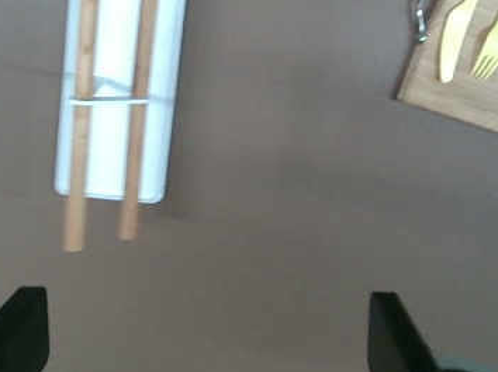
Input: For a straight-on approach to the white tray seen at x=109, y=76, what lateral and vertical repositioning does the gripper need first?
a. left 11.1 centimeters; up 7.0 centimeters
b. left 11.1 centimeters; down 7.0 centimeters
c. right 11.1 centimeters; down 7.0 centimeters
d. right 11.1 centimeters; up 7.0 centimeters
Output: a.
Input: How far must you still advance to be level with the white tray seen at x=109, y=76?
a. 33.1 centimeters
b. 21.6 centimeters
Output: a.
